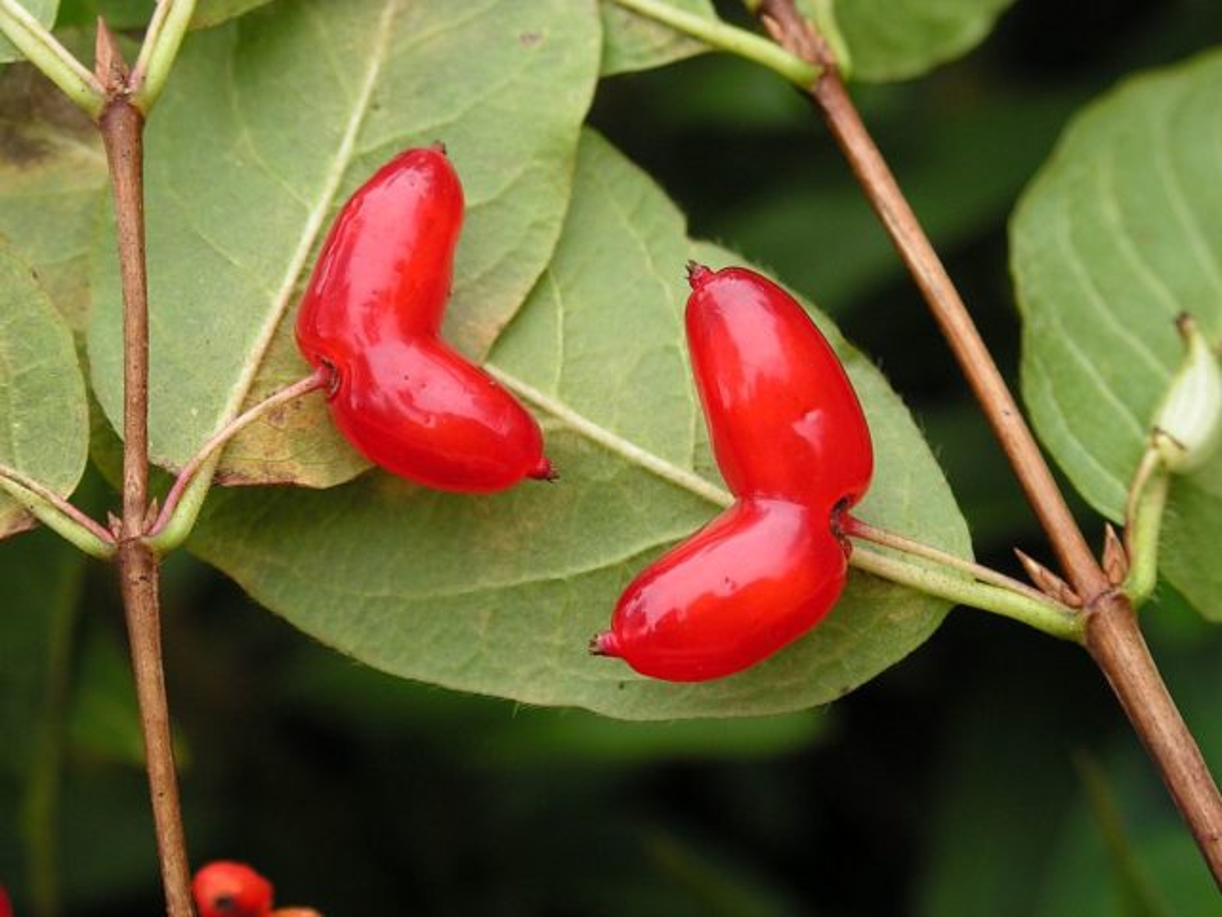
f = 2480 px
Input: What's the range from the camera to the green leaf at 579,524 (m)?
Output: 0.149 m
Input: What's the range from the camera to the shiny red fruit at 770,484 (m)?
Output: 0.138 m
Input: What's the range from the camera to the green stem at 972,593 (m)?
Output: 0.144 m
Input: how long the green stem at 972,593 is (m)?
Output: 0.014 m
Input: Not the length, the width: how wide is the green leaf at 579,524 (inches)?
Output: 1.4 in
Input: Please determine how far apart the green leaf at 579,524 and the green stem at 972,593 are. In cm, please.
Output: 2.4 cm
